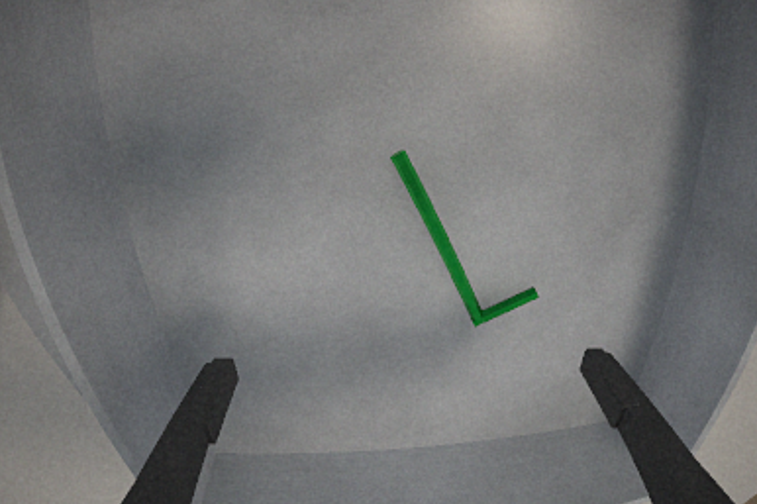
The gap from the gripper tips to the hex key @ (x=448, y=250) is around 4.8 cm.
Aligning the TCP with the bin @ (x=301, y=238) requires a shift to the left.
Measured sideways from the fingers, the position of the surface at (x=318, y=463) is 4.0 cm to the left.
